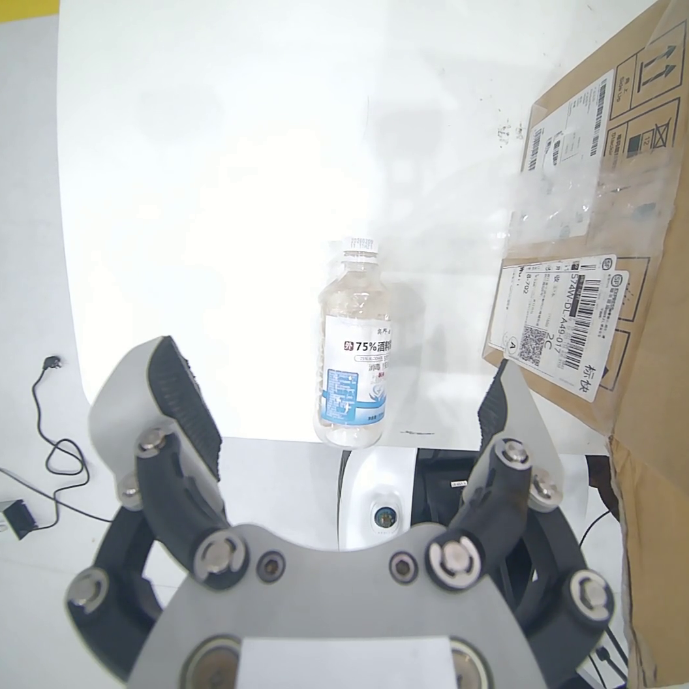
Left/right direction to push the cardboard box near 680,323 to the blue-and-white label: left.
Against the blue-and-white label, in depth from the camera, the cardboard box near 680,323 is closer.
